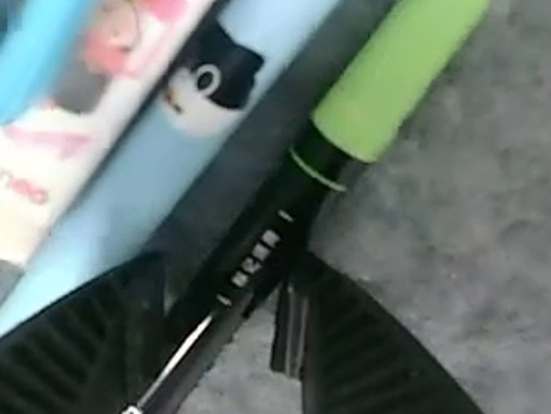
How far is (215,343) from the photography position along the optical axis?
0.116 meters

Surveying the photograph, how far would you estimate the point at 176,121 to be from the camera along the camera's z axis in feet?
0.329

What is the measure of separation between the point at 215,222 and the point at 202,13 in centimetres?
3.9

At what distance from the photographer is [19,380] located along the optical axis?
0.098m

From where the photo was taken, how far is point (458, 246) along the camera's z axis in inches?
4.79

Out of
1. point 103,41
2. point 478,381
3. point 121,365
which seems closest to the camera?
point 103,41

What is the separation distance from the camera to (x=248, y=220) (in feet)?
0.367

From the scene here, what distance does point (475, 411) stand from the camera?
0.324 feet

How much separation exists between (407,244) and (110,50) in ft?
0.178

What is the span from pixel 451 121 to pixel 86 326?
0.055m

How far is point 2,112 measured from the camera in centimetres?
8.3

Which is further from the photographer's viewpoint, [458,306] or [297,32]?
[458,306]

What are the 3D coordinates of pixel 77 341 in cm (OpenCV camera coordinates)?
(-2.5, 1.7, 10.4)

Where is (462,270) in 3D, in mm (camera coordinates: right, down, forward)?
(27, 9, 123)

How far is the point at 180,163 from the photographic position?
103 mm

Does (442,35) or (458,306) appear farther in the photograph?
(458,306)

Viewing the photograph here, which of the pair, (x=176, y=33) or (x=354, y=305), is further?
(x=354, y=305)

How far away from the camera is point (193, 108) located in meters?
0.099

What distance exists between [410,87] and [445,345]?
4.7cm

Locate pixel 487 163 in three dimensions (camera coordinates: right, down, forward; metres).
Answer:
(0.029, -0.006, 0.115)

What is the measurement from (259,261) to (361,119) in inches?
0.95

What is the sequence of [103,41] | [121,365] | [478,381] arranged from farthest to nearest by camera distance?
1. [478,381]
2. [121,365]
3. [103,41]
